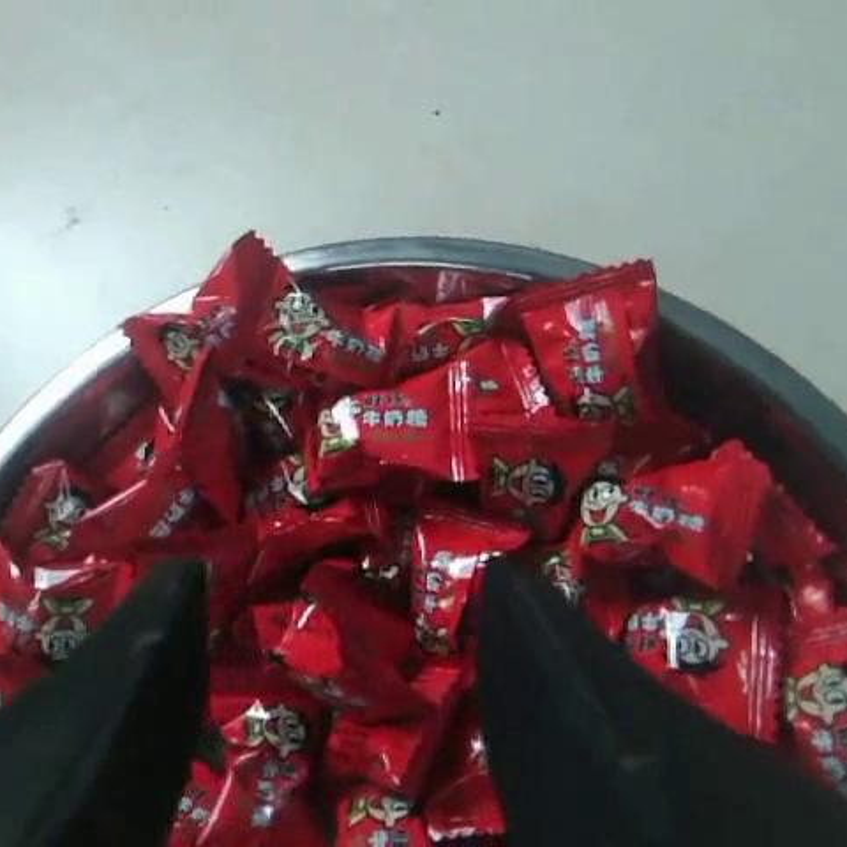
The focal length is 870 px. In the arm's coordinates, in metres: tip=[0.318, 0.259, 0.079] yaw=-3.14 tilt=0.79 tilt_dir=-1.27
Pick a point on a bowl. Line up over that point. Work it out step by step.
Bowl: at (726, 380)
Going straight down, the gripper lands at: (437, 664)
Offset right in the image ≈ 0.064 m
Offset up in the image ≈ 0.057 m
Image right, in the arm's axes = (cos(yaw), sin(yaw)) = (cos(-3.14), sin(-3.14)) = (-1.000, -0.002)
Image up, in the arm's axes = (-sin(yaw), cos(yaw)) = (0.002, -1.000)
Move = offset right · image right + offset up · image up = 0.064 · (-1.000, -0.002) + 0.057 · (0.002, -1.000) = (-0.064, -0.057) m
Target = tip + move = (0.318, 0.259) + (-0.064, -0.057) = (0.254, 0.202) m
Length of the move = √((-0.064)² + (-0.057)²) = 0.086 m
Lined up before moving (within 0.02 m)? 0.086 ≥ 0.02, so no
